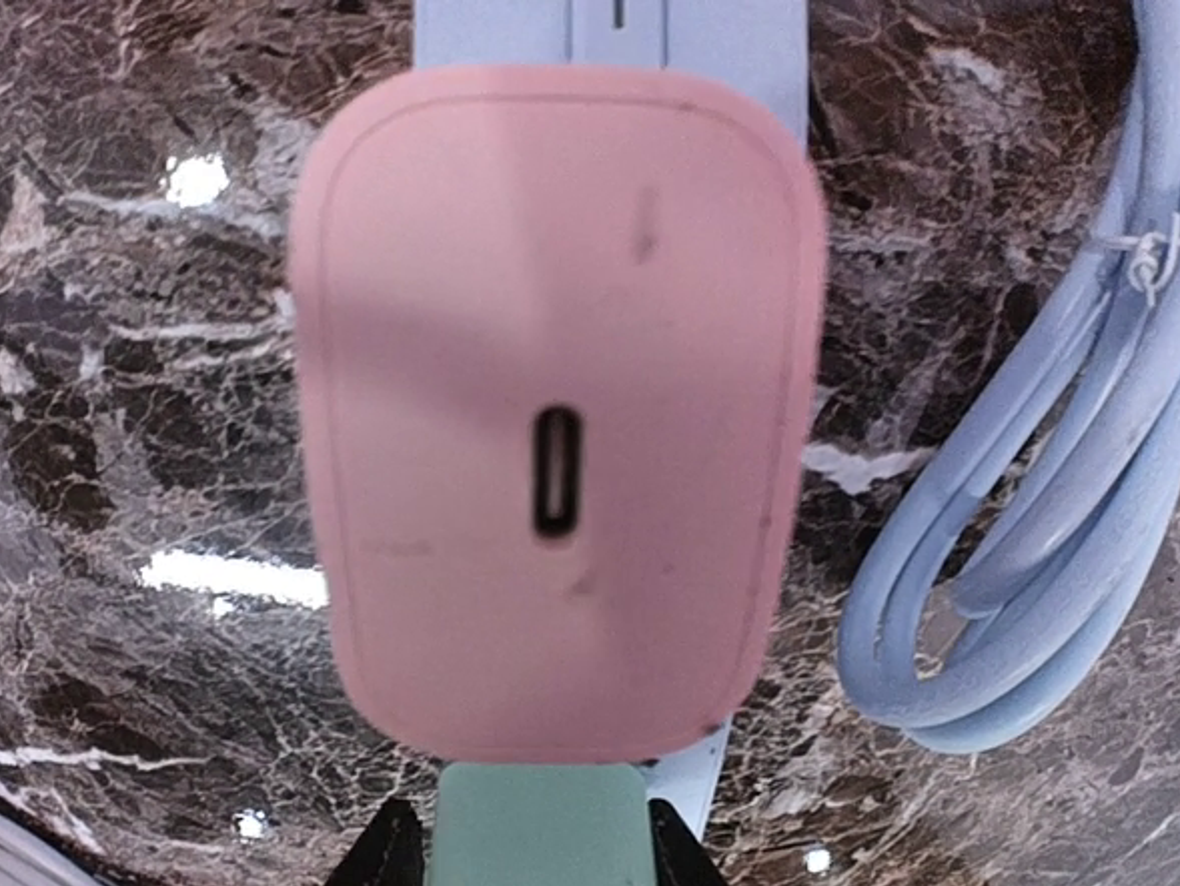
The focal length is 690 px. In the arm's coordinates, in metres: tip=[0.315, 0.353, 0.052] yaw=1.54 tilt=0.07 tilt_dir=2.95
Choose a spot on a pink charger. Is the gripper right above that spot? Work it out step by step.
Pink charger: pixel (559, 265)
Where the gripper would land: (527, 685)
Offset right in the picture ≈ 0.002 m
Offset up in the picture ≈ 0.081 m
Picture right, in the arm's axes = (cos(yaw), sin(yaw)) = (cos(1.54), sin(1.54)) = (0.031, 1.000)
Picture up, in the arm's axes = (-sin(yaw), cos(yaw)) = (-1.000, 0.031)
Move = offset right * picture right + offset up * picture up = 0.002 * (0.031, 1.000) + 0.081 * (-1.000, 0.031) = (-0.081, 0.005) m
Target = tip + move = (0.315, 0.353) + (-0.081, 0.005) = (0.234, 0.358) m
Length of the move = sqrt((-0.081)^2 + 0.005^2) = 0.081 m
Lined up (within 0.02 m)? 0.081 >= 0.02, so no
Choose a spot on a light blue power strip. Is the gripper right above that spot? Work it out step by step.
Light blue power strip: pixel (748, 45)
Where the gripper would land: (527, 685)
Offset right in the picture ≈ 0.025 m
Offset up in the picture ≈ 0.105 m
Picture right, in the arm's axes = (cos(yaw), sin(yaw)) = (cos(1.54), sin(1.54)) = (0.031, 1.000)
Picture up, in the arm's axes = (-sin(yaw), cos(yaw)) = (-1.000, 0.031)
Move = offset right * picture right + offset up * picture up = 0.025 * (0.031, 1.000) + 0.105 * (-1.000, 0.031) = (-0.104, 0.028) m
Target = tip + move = (0.315, 0.353) + (-0.104, 0.028) = (0.211, 0.381) m
Length of the move = sqrt((-0.104)^2 + 0.028^2) = 0.108 m
Lined up (within 0.02 m)? 0.108 >= 0.02, so no
